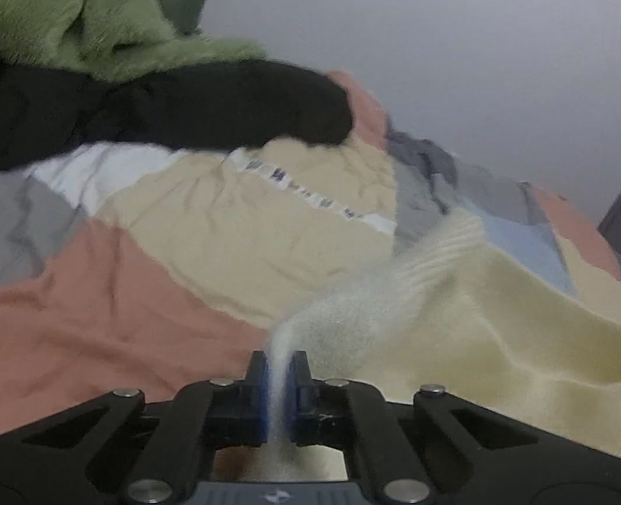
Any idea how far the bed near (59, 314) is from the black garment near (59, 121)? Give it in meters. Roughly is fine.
roughly 0.21 meters
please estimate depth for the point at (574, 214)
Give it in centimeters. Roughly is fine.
Depth: 73 centimeters.
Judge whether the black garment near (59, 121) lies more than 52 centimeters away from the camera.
No.
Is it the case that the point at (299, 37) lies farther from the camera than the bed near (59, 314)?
Yes.
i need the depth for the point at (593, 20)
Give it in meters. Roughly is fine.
Depth: 1.31 meters.
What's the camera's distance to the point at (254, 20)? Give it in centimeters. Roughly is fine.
About 157 centimeters.
